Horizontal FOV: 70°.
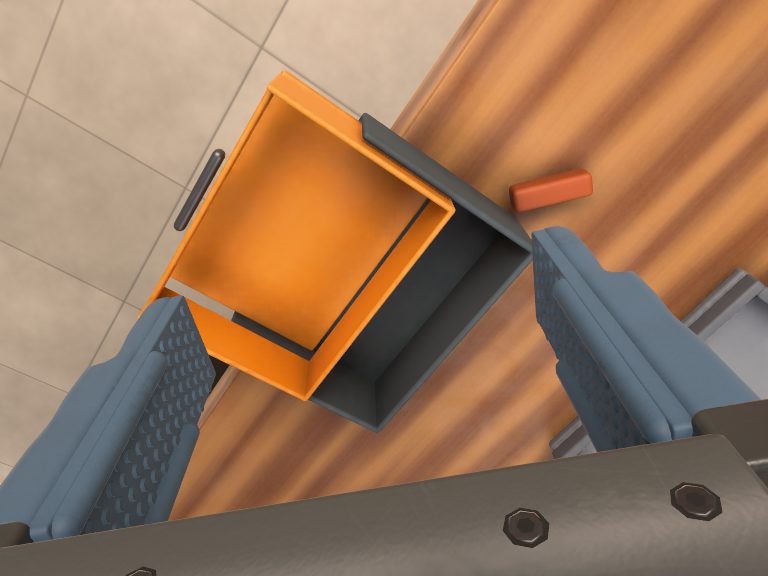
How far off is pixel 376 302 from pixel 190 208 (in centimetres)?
10.6

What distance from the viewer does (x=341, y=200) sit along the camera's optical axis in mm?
307

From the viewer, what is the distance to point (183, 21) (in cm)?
90.8

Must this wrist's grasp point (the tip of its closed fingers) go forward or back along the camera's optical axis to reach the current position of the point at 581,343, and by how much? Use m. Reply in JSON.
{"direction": "back", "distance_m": 0.037}

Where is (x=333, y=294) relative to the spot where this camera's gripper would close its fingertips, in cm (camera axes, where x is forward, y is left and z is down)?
(18.2, 2.6, -0.1)

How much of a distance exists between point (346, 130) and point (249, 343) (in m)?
0.139

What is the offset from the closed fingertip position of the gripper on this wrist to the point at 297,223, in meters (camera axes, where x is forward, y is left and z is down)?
(0.159, 0.044, -0.042)

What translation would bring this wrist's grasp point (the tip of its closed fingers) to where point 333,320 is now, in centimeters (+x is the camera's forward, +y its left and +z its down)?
(19.1, 2.7, 1.5)

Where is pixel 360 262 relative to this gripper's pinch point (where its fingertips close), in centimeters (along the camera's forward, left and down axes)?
(17.3, 0.9, -2.0)

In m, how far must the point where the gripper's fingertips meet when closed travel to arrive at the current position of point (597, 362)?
0.071

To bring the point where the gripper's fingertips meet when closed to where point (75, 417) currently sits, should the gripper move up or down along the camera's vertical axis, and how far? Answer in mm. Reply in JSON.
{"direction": "down", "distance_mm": 20}

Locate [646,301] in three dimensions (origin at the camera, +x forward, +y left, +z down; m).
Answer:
(0.106, -0.051, 0.003)

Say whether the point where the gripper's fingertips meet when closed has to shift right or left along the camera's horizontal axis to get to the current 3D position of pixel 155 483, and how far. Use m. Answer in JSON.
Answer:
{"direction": "left", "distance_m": 0.044}

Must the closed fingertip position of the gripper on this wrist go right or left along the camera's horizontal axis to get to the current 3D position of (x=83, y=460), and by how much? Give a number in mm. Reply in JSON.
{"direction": "left", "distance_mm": 48}

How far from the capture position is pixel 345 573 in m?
0.057

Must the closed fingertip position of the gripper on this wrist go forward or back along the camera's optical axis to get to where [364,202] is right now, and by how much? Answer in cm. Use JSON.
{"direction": "forward", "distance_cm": 15.5}

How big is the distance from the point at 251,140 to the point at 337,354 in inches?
4.87

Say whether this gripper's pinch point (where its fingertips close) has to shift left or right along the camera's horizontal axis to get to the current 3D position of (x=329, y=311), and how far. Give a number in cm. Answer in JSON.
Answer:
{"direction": "left", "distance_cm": 2.9}

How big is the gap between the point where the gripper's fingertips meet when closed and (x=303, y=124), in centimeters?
16.6

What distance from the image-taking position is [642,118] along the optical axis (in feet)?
0.989
